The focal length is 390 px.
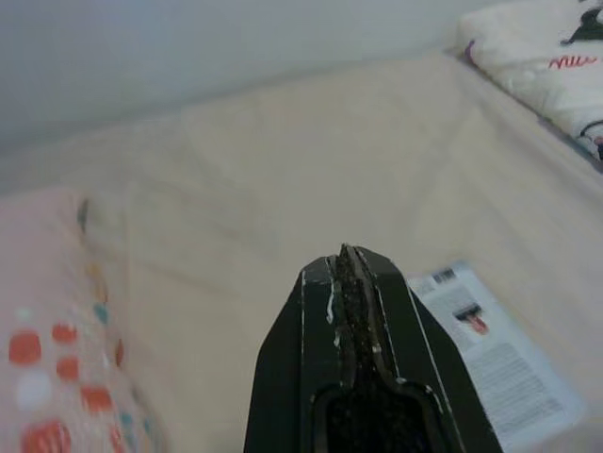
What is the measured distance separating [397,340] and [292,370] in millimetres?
18

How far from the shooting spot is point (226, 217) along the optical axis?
21.19 inches

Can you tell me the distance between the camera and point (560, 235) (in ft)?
1.434

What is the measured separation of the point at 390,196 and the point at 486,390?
26.0 cm

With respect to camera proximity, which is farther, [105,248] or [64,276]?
[105,248]

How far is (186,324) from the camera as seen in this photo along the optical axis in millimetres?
434

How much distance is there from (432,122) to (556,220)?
0.247 metres

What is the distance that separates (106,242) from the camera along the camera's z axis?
53.7 centimetres

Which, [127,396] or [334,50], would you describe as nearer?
[127,396]

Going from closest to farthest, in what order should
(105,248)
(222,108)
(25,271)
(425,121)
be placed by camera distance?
(25,271) < (105,248) < (425,121) < (222,108)

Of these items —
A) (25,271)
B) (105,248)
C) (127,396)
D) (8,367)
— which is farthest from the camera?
(105,248)

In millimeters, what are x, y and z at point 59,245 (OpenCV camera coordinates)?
(-274, 20, 424)

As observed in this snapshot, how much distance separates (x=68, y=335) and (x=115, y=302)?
13.8 cm

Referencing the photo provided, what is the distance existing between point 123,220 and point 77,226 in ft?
0.262

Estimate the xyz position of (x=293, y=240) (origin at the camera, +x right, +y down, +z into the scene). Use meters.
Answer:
(-0.018, 0.016, 0.495)

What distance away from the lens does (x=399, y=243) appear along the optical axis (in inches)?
18.26

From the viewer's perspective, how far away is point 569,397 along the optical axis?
326 millimetres

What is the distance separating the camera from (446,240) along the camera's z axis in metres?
0.456

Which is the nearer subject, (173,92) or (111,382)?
(111,382)

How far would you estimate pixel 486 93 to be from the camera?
0.644m

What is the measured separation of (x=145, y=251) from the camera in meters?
0.516

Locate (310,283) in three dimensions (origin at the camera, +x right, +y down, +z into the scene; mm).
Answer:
(1, 12, 81)

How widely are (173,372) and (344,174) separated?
34.0cm
